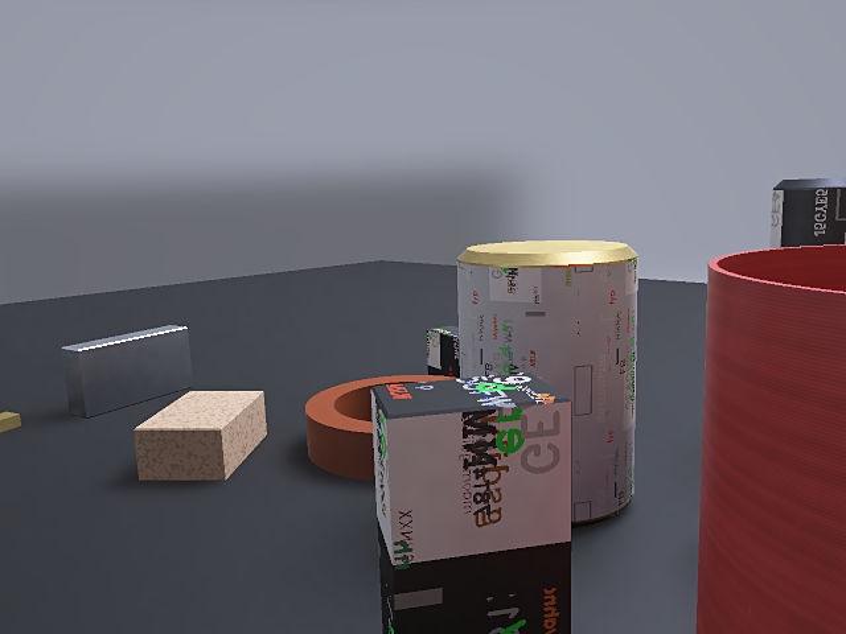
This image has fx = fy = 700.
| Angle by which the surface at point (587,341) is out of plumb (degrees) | 0° |
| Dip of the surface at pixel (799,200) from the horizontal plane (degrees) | 90° |
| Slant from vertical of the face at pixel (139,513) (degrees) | 90° |
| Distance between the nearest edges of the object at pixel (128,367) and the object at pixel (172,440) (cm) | 8.9 cm |
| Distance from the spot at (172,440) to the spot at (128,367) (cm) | 15.3 cm |
